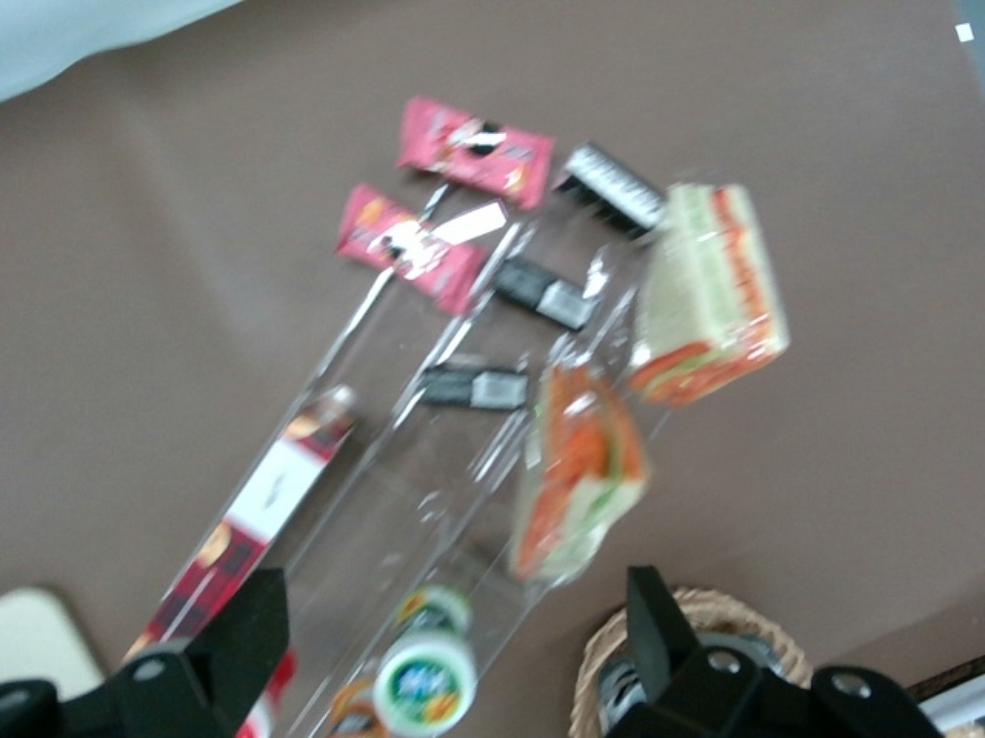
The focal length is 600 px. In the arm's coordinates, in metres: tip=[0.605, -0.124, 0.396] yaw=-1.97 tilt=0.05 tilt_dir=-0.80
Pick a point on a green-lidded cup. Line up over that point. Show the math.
Green-lidded cup: pixel (424, 677)
Going straight down, the gripper lands at: (482, 393)
Gap right in the picture: about -0.034 m
Gap up in the picture: about -0.136 m
Picture right, in the arm's axes = (cos(yaw), sin(yaw)) = (cos(-1.97), sin(-1.97)) = (-0.389, -0.921)
Picture up, in the arm's axes = (-sin(yaw), cos(yaw)) = (0.921, -0.389)
Move = gap right * picture right + gap up * picture up = -0.034 * (-0.389, -0.921) + (-0.136) * (0.921, -0.389) = (-0.112, 0.084) m
New position = tip + move = (0.605, -0.124) + (-0.112, 0.084) = (0.493, -0.040) m
Length of the move = sqrt((-0.112)^2 + 0.084^2) = 0.140 m
Lined up to begin with (within 0.02 m)? 0.140 >= 0.02, so no
